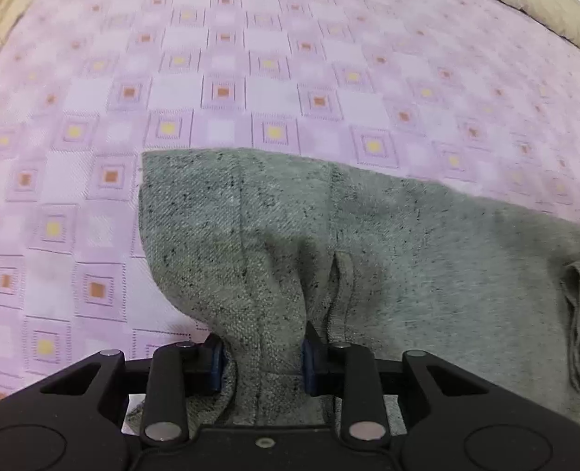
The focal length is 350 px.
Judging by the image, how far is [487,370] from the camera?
17.9cm

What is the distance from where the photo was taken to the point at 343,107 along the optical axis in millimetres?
270

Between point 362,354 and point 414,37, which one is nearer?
point 362,354

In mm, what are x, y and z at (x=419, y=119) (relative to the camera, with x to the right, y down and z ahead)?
(115, -103, 280)

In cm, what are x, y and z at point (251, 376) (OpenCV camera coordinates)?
(-1.4, 5.1, 11.8)

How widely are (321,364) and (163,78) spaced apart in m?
0.262

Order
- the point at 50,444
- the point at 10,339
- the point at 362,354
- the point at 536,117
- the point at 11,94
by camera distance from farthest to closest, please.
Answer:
the point at 536,117 > the point at 11,94 > the point at 10,339 > the point at 362,354 > the point at 50,444

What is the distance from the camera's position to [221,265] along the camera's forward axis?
0.406 feet

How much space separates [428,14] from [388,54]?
154 millimetres

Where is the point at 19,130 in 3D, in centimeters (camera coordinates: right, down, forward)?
(-23.1, -9.6, 22.1)

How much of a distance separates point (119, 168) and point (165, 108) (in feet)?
0.204

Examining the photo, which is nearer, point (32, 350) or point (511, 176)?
point (32, 350)

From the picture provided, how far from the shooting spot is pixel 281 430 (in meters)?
0.059

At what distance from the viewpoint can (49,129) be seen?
226 mm

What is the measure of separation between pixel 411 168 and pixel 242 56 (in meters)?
0.176

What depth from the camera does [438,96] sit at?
0.981ft

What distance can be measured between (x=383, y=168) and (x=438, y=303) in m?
0.114

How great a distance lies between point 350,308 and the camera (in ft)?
0.541

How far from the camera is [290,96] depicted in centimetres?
26.7

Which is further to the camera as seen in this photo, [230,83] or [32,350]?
[230,83]

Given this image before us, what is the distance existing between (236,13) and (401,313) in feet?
1.077

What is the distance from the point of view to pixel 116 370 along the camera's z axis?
8.1 cm

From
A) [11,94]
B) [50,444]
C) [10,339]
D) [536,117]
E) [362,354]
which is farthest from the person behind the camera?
[536,117]
